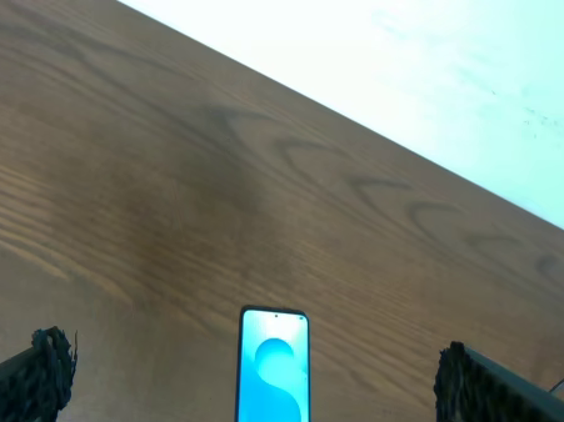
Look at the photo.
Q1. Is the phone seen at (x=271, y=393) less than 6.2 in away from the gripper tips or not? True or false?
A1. false

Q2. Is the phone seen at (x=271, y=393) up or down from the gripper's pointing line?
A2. down

